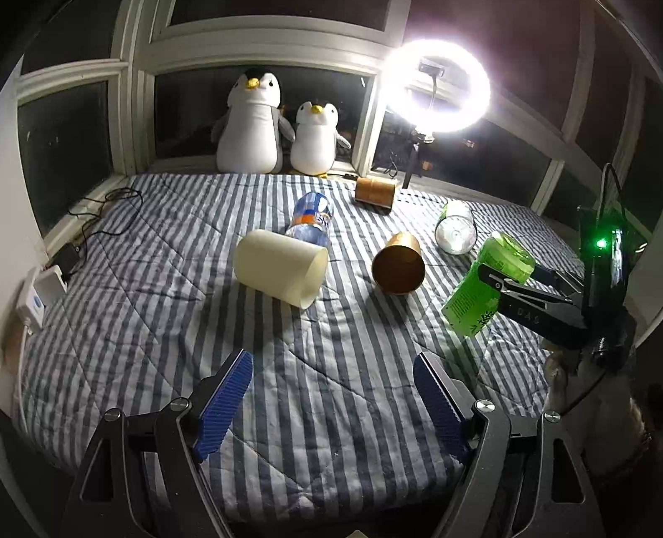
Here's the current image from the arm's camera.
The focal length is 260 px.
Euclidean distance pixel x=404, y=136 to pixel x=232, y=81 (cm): 52.5
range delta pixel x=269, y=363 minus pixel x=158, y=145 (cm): -36.8
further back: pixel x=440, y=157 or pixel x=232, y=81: pixel x=440, y=157
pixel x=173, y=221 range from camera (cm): 40.0
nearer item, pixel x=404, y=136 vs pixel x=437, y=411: pixel x=437, y=411
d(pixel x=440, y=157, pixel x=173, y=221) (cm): 81.4
